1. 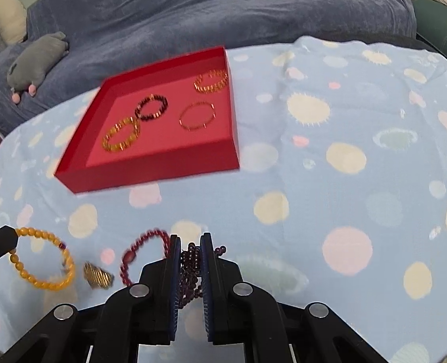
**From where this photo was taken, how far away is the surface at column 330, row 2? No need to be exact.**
~73 cm

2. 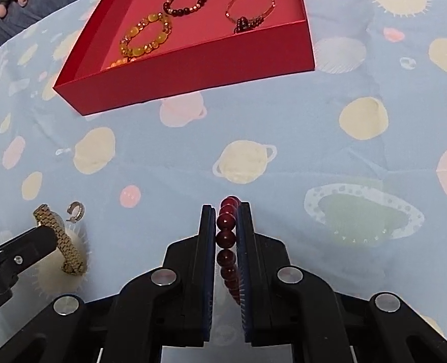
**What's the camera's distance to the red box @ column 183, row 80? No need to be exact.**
~25 cm

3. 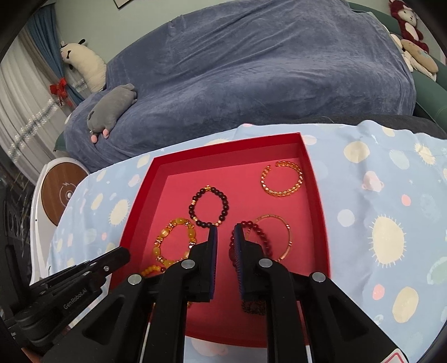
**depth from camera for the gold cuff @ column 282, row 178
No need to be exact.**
~24 cm

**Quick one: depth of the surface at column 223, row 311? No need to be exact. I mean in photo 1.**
~7 cm

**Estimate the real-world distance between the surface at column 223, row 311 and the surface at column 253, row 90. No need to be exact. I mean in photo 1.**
~35 cm

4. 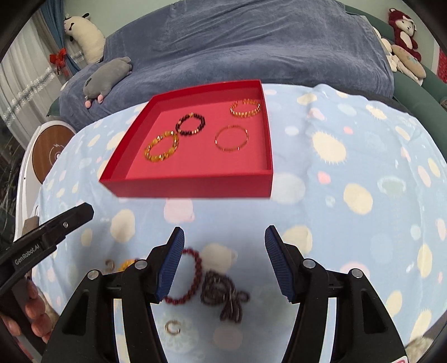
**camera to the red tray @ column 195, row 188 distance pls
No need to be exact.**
~20 cm

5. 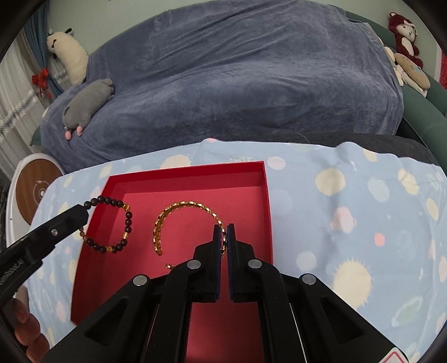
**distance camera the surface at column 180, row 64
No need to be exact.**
~81 cm

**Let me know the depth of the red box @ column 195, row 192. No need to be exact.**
~25 cm

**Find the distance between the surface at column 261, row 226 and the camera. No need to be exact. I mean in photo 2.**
~19 cm

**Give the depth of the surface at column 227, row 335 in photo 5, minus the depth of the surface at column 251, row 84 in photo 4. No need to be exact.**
-17 cm

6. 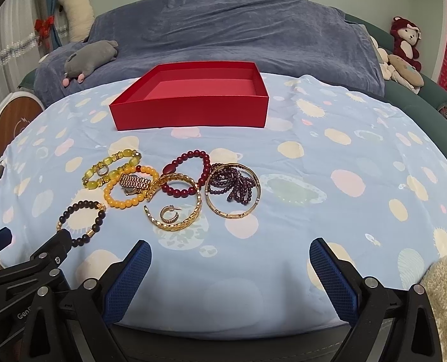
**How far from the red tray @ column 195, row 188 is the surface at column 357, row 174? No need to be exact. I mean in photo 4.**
~23 cm

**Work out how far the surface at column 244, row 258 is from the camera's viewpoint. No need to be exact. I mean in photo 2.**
~9 cm

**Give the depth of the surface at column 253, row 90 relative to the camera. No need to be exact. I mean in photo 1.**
~36 cm

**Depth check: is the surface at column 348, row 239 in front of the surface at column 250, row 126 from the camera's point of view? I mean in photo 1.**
yes

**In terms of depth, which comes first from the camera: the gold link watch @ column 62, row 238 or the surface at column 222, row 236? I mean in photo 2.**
the surface at column 222, row 236

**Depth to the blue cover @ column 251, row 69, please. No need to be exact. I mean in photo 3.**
~68 cm

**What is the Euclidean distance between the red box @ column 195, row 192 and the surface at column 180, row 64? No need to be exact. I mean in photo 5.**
~95 cm

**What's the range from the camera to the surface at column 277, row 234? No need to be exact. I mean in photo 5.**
~19 cm

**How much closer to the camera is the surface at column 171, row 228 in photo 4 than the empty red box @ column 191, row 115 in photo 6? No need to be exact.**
7 cm

